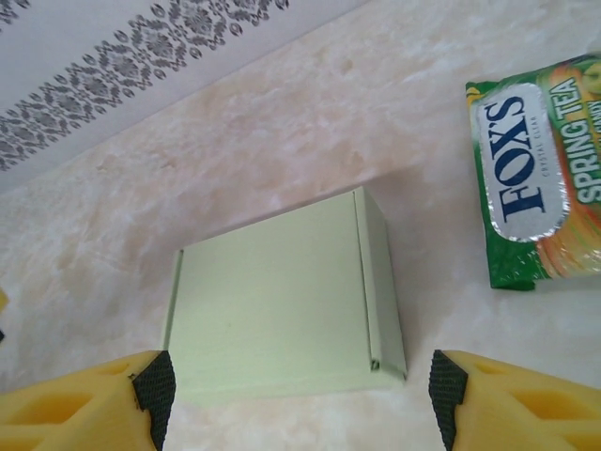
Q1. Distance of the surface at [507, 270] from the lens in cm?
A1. 18.3 cm

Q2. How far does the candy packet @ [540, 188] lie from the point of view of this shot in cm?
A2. 18.1 cm

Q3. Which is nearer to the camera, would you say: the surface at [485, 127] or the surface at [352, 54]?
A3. the surface at [485, 127]

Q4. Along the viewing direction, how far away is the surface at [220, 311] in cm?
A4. 23.2 cm

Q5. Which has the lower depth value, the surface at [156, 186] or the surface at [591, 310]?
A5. the surface at [591, 310]

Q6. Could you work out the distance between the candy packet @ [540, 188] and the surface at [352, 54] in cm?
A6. 22.8 cm

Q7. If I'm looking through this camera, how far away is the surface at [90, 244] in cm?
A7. 43.9 cm

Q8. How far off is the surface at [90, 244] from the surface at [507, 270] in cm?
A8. 43.8 cm

